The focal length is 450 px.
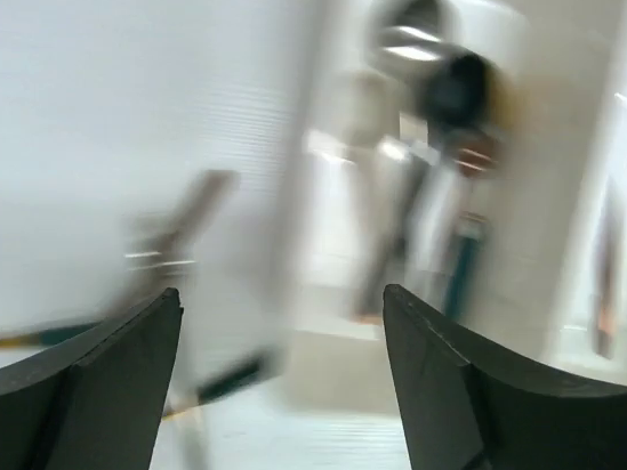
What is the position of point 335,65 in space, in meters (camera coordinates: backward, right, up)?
(-0.288, 0.014, 0.108)

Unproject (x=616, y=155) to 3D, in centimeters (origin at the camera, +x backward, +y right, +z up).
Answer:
(-31.7, 20.9, 5.5)

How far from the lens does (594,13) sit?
0.25m

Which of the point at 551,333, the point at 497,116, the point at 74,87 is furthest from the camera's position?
the point at 497,116

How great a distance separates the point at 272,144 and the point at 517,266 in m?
0.17

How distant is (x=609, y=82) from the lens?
0.750 feet

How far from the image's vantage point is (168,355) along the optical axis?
0.430 ft

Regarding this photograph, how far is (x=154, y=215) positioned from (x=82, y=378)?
216 millimetres

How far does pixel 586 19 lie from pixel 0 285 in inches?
15.02

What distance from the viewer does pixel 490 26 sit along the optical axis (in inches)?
11.57

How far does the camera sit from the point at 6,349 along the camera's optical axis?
0.28 metres

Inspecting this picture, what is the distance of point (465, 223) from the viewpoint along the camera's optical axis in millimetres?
307

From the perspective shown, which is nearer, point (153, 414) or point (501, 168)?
point (153, 414)

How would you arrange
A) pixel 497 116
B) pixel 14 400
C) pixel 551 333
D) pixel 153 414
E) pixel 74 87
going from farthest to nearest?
pixel 497 116 → pixel 74 87 → pixel 551 333 → pixel 153 414 → pixel 14 400

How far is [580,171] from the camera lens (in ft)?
0.78

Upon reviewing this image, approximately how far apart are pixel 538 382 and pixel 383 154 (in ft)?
0.77

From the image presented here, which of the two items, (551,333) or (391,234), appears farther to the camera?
(391,234)

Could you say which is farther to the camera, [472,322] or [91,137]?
[472,322]

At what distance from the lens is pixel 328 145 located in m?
0.29

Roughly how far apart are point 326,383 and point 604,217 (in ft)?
0.74

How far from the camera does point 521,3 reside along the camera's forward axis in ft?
0.96

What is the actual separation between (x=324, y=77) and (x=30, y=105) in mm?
181

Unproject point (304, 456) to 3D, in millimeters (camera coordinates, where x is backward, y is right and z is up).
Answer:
(-317, -7, -157)
